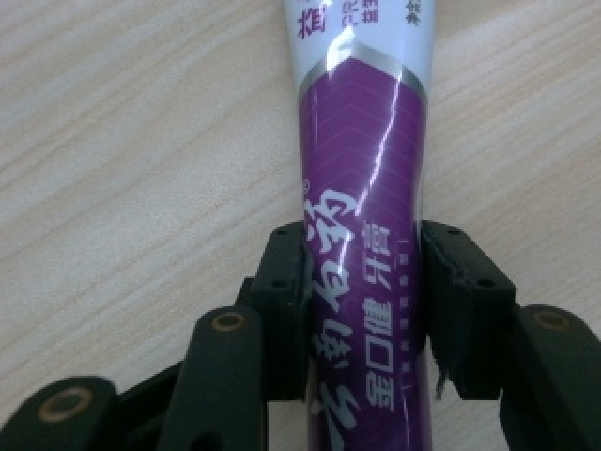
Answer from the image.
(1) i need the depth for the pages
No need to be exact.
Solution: I can't see the pages here.
